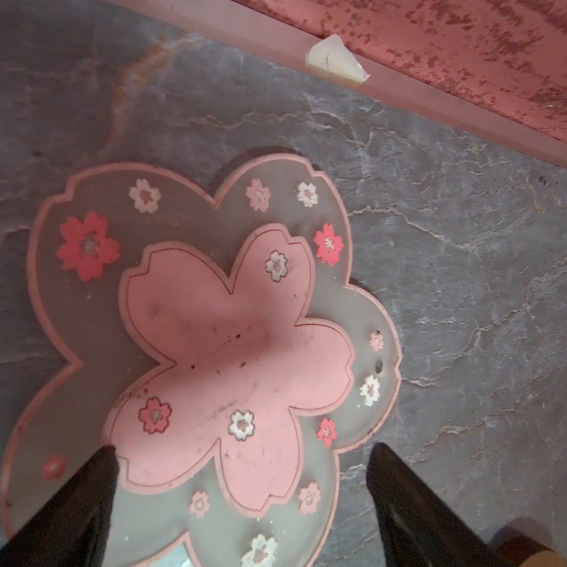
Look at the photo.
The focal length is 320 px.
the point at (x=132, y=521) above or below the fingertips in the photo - Below.
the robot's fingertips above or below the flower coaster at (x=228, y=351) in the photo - Below.
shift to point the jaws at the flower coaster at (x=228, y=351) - Left by 5 mm, up by 13 mm.
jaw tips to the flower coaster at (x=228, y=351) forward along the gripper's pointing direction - 32 mm.
